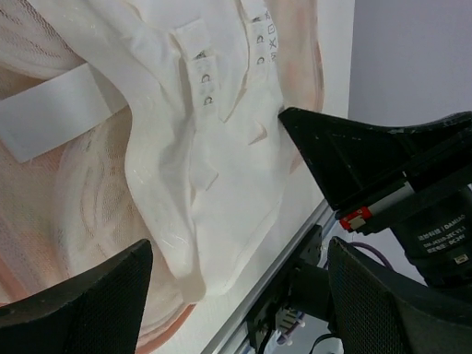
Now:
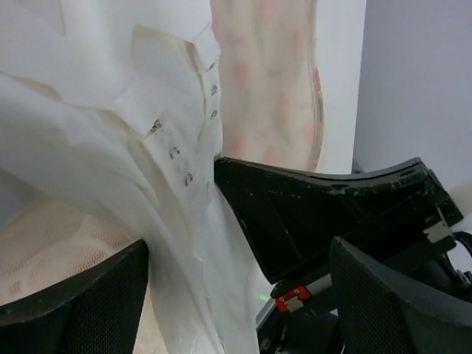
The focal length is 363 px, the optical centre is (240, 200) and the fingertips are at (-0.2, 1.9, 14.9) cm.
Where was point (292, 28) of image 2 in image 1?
[298, 4]
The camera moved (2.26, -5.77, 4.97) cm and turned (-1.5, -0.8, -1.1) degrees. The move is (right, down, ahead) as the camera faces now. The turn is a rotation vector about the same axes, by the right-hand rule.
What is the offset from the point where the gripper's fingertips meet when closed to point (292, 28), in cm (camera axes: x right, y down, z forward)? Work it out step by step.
Match in image 1: (298, 4)
Lens distortion: small
Corrected for the turn = (298, 4) rotated by (1.5, 0.8, 1.1) degrees = (308, -8)
Parallax in y = -8 - 28 = -36 px
Pixels from centre = -8 - 200 = -208 px
Depth = (focal length * move down - pixels from centre * move ahead) / parallax = (363 * (-5.77) - (-208) * 4.97) / (-36) = (-2094.51 - (-1033.76)) / (-36) = -1060.75 / (-36) = 29.5 cm
Right of the camera ≈ 4.3 cm
Down from the camera ≈ -14.1 cm
From the fingertips = (right, down, depth) - fingertips = (4.3, -14.1, 29.5) - (-0.2, 1.9, 14.9) = (4.5, -16.0, 14.6) cm
Would closing now pinch that exact spot? no
